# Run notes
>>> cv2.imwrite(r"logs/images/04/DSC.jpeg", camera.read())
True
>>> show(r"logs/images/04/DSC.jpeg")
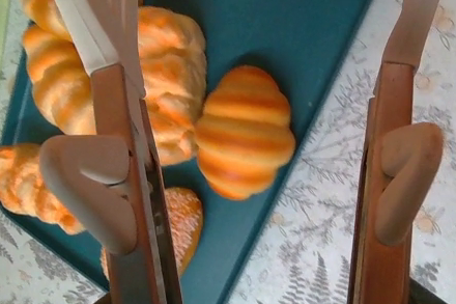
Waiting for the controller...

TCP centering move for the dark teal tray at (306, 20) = right by 0.03 meters; up by 0.03 meters
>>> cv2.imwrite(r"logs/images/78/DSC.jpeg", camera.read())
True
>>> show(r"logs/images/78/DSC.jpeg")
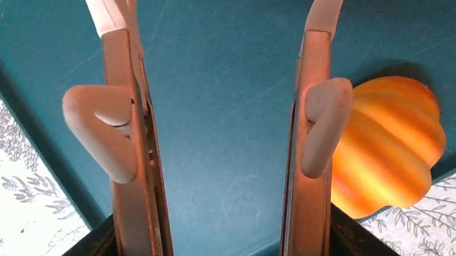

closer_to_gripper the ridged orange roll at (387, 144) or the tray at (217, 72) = the ridged orange roll
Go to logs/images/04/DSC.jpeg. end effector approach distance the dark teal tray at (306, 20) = 0.22 meters
